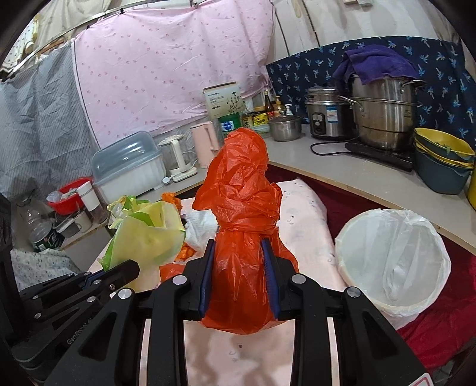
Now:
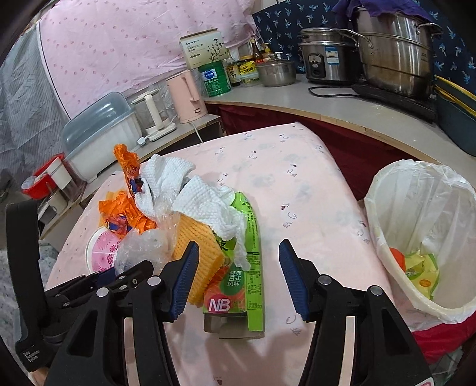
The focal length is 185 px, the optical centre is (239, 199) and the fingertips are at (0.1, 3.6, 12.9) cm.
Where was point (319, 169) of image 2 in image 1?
[309, 220]
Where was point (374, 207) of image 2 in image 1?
[341, 244]
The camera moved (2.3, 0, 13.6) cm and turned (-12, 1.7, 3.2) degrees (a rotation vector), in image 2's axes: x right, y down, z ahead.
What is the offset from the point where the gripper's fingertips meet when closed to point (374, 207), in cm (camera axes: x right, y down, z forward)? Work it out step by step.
Same point in image 1: (341, 244)
Lens distortion: too large to triangulate
Estimated depth ~ 17.1 cm
Right of the camera ~ 15.6 cm
Down from the camera ~ 1.0 cm
Offset = (right, down, depth) - fingertips = (15.6, 1.0, 17.1) - (0.1, 3.6, 12.9) = (15.5, -2.6, 4.2) cm
Is that point where the fingertips would close? no
